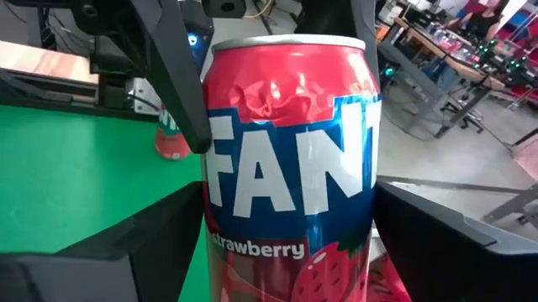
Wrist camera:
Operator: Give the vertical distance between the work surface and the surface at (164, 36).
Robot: About 34.1 cm
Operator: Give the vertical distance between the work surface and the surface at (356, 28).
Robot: About 35.5 cm
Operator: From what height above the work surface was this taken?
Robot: About 38.0 cm
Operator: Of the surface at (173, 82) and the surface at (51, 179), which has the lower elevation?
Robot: The surface at (51, 179)
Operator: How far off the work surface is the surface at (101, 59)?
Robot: About 11.1 cm
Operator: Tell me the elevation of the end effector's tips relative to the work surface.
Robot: About 30.1 cm
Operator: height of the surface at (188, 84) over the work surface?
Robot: About 33.3 cm
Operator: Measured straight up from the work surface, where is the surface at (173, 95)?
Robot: About 32.9 cm
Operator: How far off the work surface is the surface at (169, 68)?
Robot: About 33.6 cm
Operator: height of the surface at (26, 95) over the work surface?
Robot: About 1.5 cm
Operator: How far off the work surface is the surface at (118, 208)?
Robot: About 0.0 cm
